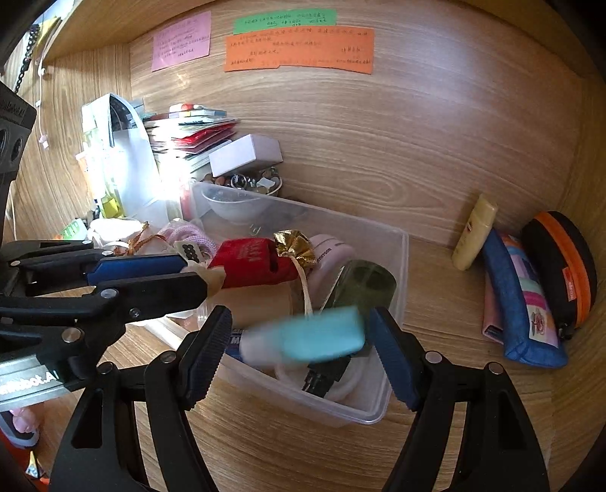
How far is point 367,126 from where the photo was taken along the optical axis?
0.840ft

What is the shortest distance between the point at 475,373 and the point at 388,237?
0.153 m

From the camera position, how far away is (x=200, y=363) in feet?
0.241

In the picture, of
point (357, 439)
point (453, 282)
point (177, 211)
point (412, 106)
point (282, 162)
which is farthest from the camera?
point (282, 162)

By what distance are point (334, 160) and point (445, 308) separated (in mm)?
234

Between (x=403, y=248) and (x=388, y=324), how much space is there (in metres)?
0.098

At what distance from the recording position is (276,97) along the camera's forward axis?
26.8cm

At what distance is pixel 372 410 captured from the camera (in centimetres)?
8.6

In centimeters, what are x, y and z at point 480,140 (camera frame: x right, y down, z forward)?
(22.5, -13.8, 20.1)

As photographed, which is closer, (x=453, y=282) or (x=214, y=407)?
(x=214, y=407)

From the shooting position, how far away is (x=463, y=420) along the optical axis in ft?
0.401

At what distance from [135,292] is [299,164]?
0.949ft

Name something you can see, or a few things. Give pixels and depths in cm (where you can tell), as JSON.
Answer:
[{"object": "bin", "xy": [401, 290], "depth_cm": 14.3}, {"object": "green jar", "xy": [363, 284], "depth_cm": 14.1}, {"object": "teal bottle", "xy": [314, 336]}]

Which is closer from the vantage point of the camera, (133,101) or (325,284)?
(325,284)

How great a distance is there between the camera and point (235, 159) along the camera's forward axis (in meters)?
0.265

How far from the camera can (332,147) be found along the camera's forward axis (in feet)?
0.947

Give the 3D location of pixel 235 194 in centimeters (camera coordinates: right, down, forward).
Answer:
(-7.1, -6.3, 24.6)

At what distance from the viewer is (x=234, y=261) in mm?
131
